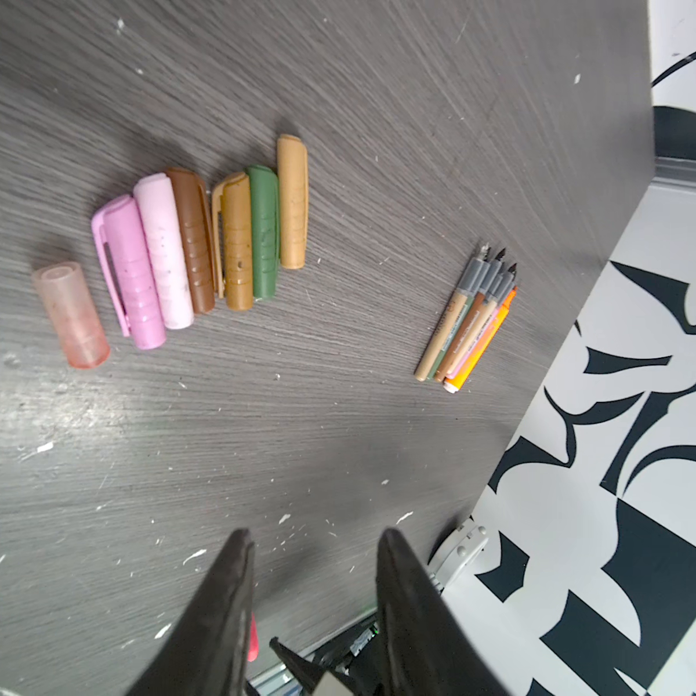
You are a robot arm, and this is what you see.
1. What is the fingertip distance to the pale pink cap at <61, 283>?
11.7 centimetres.
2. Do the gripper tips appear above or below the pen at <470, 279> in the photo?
Below.
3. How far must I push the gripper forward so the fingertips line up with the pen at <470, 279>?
25.7 centimetres.
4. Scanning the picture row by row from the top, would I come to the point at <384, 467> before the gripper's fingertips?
Yes.
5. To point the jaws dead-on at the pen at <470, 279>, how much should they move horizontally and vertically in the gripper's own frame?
Right: 14.0 centimetres, down: 2.5 centimetres.
